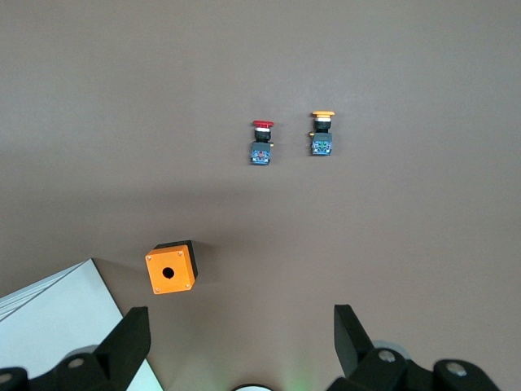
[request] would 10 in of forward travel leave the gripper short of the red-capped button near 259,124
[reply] Yes.
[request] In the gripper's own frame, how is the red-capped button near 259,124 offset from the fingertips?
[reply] 0.4 in right, 5.6 in up, 16.3 in forward.
